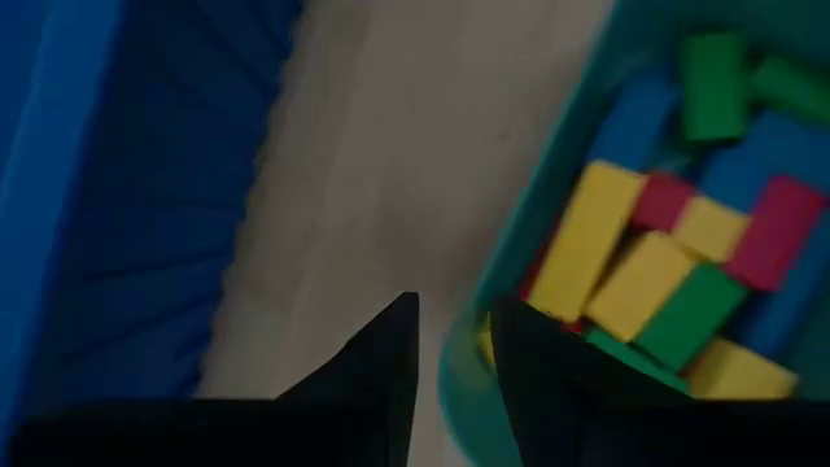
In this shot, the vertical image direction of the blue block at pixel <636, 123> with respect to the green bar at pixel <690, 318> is up.
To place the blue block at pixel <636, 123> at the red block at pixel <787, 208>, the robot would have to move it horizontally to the right in the image.
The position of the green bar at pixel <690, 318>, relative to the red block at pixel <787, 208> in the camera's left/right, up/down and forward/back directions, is 4.9 centimetres left, 6.1 centimetres down and 0.6 centimetres forward.
